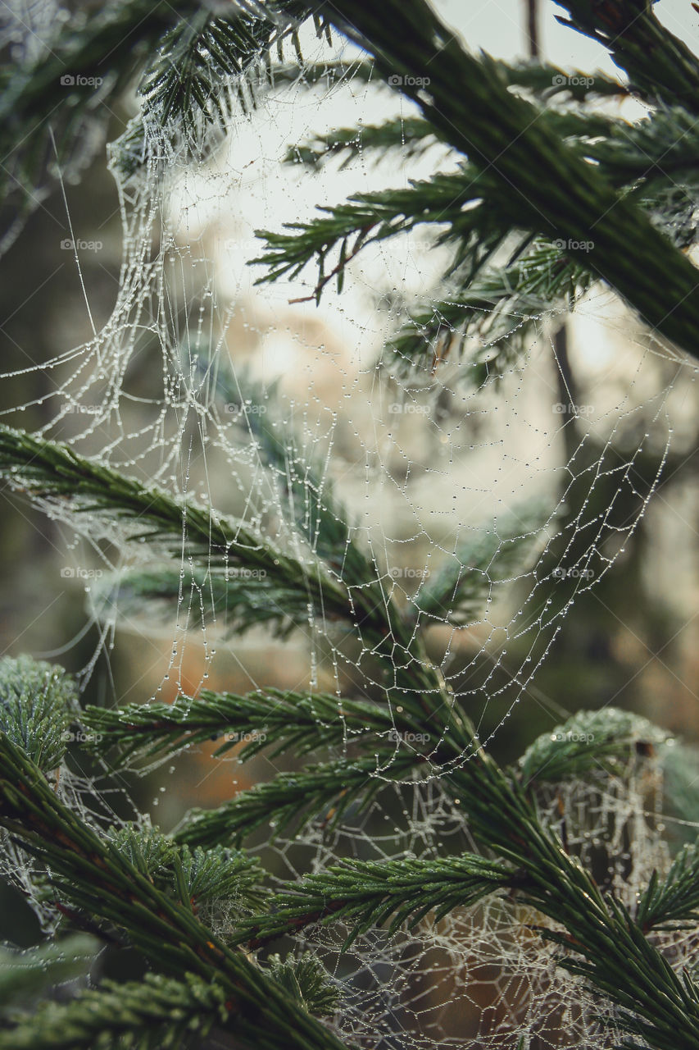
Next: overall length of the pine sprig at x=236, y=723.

0.085 metres

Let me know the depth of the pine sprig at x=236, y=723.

0.198 metres

